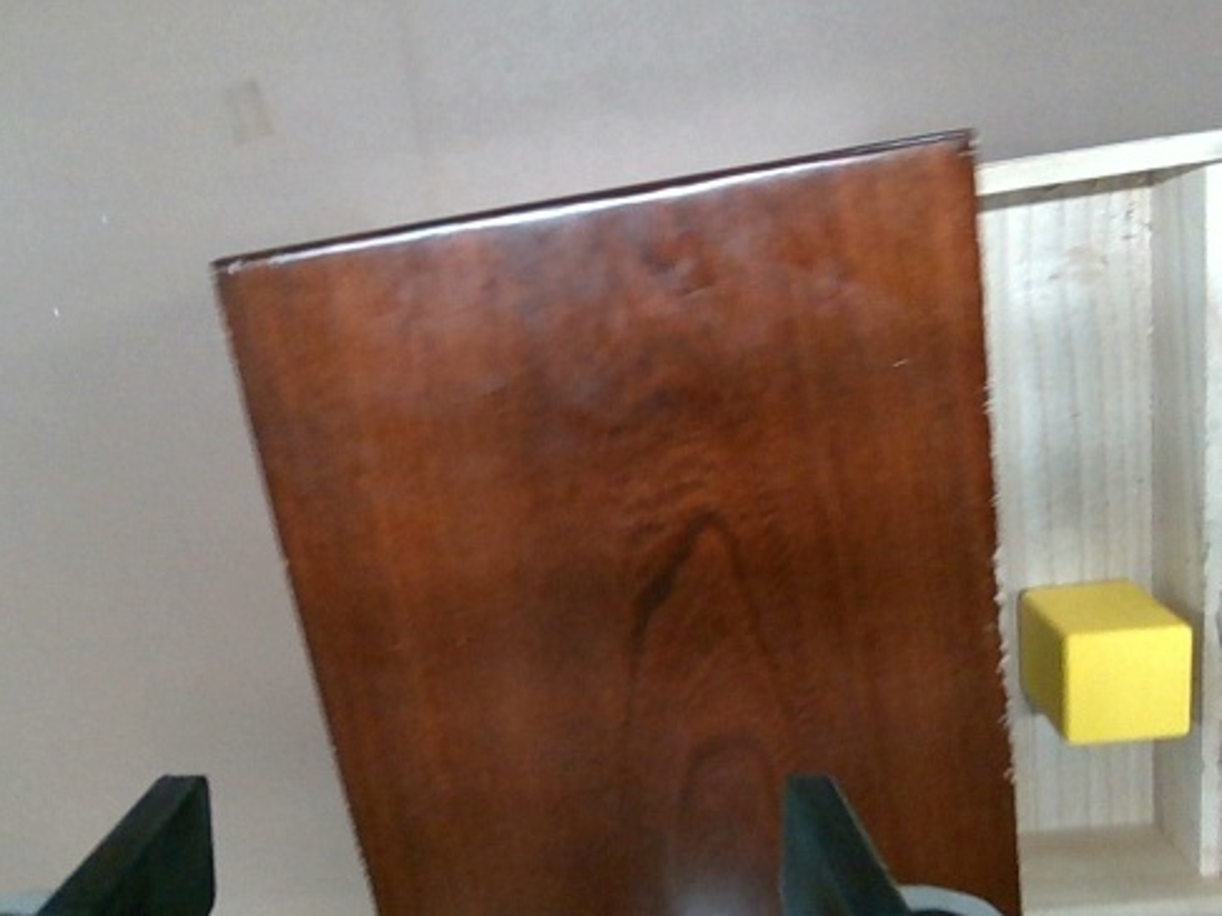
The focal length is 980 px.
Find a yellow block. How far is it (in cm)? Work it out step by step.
Position in the image: (1107, 658)
Edges: (1021, 668), (1191, 655)
Apparent size = sqrt((1191 - 1021)^2 + (668 - 655)^2) = 170 px
True size ≈ 7.2 cm
Distance from the camera = focal length * true size / apparent size = 980 * 7.2 / 170 = 41.5 cm
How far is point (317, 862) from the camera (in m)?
0.649
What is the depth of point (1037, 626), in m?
0.448
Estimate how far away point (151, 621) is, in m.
0.614
